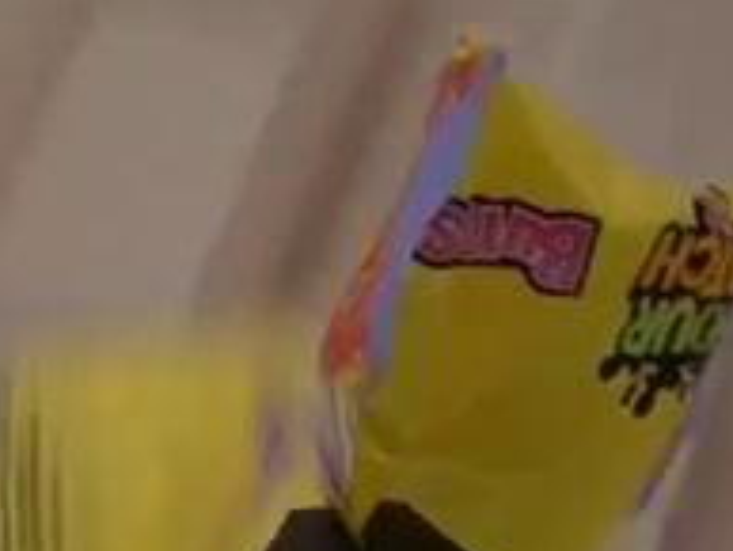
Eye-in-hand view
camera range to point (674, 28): 24 centimetres
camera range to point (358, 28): 24 centimetres
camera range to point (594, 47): 24 centimetres
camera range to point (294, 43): 24 centimetres
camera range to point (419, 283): 10 centimetres
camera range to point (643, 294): 11 centimetres
